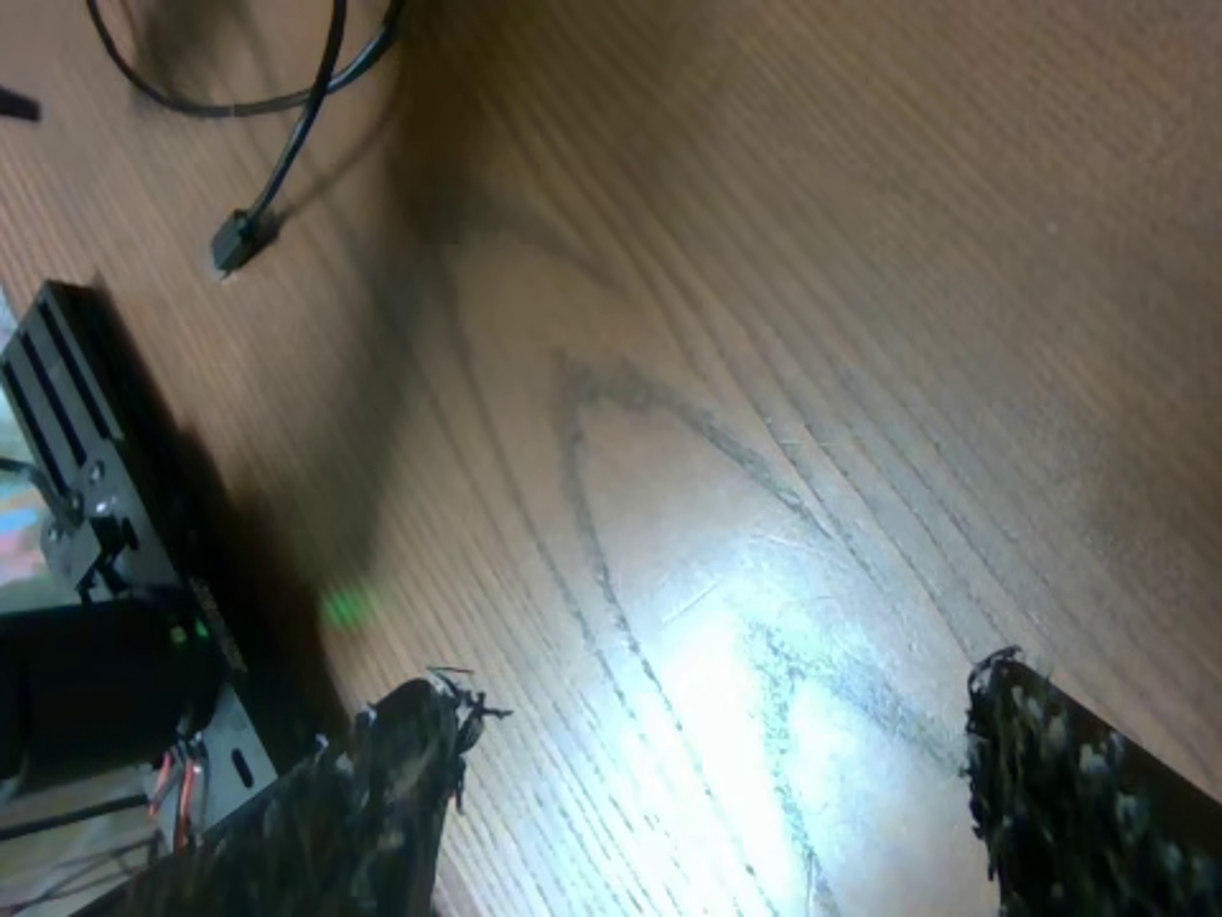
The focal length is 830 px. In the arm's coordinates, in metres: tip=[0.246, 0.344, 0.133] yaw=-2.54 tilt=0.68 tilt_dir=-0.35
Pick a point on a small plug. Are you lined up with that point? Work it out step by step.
Small plug: pixel (248, 233)
Where the gripper would land if lowered straight down: (919, 637)
Error right in the picture ≈ -0.273 m
Error up in the picture ≈ 0.152 m
Picture right, in the arm's axes = (cos(yaw), sin(yaw)) = (cos(-2.54), sin(-2.54)) = (-0.824, -0.566)
Picture up, in the arm's axes = (-sin(yaw), cos(yaw)) = (0.566, -0.824)
Move = error right × picture right + error up × picture up = -0.273 × (-0.824, -0.566) + 0.152 × (0.566, -0.824) = (0.311, 0.029) m
New position = tip + move = (0.246, 0.344) + (0.311, 0.029) = (0.557, 0.373) m
Length of the move = √(0.311² + 0.029²) = 0.312 m
Lined up (within 0.02 m)? 0.312 ≥ 0.02, so no
